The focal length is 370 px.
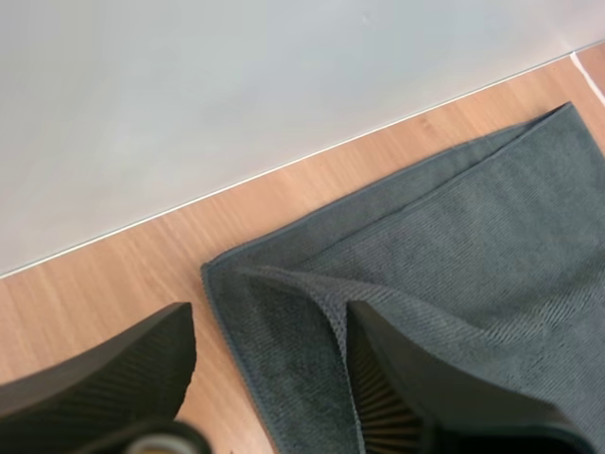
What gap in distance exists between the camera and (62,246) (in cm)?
15.8

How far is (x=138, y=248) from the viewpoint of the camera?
0.175 m

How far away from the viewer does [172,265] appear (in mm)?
179

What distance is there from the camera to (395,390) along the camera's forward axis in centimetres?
6.5

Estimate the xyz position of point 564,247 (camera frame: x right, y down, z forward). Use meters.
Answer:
(0.210, 0.018, 0.298)

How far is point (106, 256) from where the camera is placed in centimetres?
16.9

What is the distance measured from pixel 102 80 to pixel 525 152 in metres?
0.334

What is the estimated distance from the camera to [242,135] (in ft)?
0.497

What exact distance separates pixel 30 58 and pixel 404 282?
0.196 m

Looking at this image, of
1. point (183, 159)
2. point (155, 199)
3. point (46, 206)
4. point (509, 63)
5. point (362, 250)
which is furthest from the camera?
point (509, 63)

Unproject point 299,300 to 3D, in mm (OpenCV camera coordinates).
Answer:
(-5, 40, 193)

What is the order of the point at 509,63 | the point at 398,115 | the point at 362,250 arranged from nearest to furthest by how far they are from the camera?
the point at 362,250 → the point at 398,115 → the point at 509,63

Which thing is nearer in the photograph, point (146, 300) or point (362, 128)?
point (146, 300)

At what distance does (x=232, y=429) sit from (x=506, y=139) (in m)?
0.304

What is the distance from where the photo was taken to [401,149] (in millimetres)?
263

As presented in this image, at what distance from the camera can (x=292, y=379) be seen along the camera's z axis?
17.8 centimetres

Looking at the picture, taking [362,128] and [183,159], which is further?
[362,128]

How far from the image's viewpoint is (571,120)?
0.366 m

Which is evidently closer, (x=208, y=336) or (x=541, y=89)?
(x=208, y=336)

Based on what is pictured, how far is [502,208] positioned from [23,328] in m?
0.304

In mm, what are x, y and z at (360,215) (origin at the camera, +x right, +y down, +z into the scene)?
(32, -6, 225)

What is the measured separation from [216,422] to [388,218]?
5.72 inches

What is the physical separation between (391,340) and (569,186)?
13.06 inches
